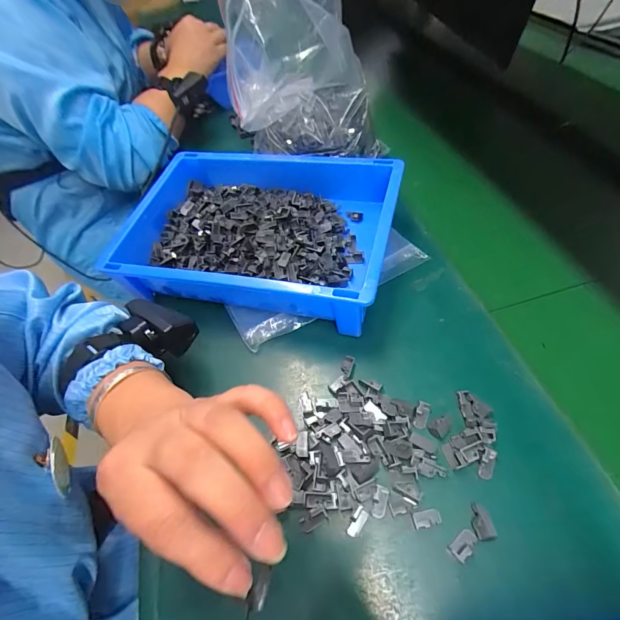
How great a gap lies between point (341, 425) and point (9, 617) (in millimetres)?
228

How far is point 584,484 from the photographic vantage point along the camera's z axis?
10.20 inches

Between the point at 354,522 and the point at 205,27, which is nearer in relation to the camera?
the point at 354,522

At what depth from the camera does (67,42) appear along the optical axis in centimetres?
47.8

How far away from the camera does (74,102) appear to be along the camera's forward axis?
1.583 feet

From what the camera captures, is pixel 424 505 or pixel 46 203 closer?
pixel 424 505

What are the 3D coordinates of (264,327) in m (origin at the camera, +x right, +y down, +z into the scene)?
(-0.049, 0.019, 0.367)

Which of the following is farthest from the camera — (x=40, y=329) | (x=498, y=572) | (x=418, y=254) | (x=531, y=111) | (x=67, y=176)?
(x=67, y=176)

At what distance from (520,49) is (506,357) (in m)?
0.655

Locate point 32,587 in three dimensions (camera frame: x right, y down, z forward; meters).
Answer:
(-0.159, 0.159, 0.196)

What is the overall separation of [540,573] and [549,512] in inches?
1.62

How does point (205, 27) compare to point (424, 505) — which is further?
point (205, 27)

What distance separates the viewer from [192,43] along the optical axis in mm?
622

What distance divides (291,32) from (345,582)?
1.590 ft

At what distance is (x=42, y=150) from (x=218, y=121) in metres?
0.300

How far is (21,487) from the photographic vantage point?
0.205 metres

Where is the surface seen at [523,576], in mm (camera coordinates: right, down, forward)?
(142, 178, 228)

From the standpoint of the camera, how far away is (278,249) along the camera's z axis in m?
0.376

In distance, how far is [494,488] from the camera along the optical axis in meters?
0.261

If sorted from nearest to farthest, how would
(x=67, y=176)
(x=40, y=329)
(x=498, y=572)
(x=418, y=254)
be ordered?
(x=498, y=572) < (x=40, y=329) < (x=418, y=254) < (x=67, y=176)

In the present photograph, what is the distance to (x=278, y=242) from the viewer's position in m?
0.384

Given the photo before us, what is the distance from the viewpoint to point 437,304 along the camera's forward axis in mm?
363

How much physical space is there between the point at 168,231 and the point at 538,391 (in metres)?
0.448
